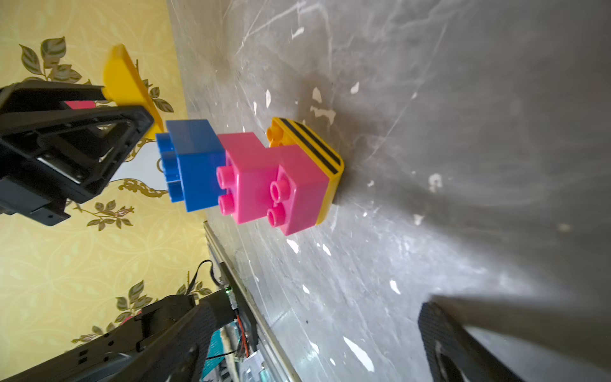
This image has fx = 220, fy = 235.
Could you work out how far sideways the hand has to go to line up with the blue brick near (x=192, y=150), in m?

Roughly 0.056 m left for the blue brick near (x=192, y=150).

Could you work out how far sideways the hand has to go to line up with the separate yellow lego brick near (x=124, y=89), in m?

Roughly 0.140 m left for the separate yellow lego brick near (x=124, y=89).

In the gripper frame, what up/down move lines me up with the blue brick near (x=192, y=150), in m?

The up/down move of the end effector in its own frame that lines it up with the blue brick near (x=192, y=150) is 0.060 m up.

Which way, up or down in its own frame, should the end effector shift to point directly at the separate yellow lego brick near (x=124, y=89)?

For pointing at the separate yellow lego brick near (x=124, y=89), the required vertical shift in the gripper's own frame is up.

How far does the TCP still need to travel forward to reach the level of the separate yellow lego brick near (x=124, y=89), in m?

0.108 m.

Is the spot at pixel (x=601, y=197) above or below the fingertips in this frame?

The spot at pixel (x=601, y=197) appears above the fingertips in the frame.

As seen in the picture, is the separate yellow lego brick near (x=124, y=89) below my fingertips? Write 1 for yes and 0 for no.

0.

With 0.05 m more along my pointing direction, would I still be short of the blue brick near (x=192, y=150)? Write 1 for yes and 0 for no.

0

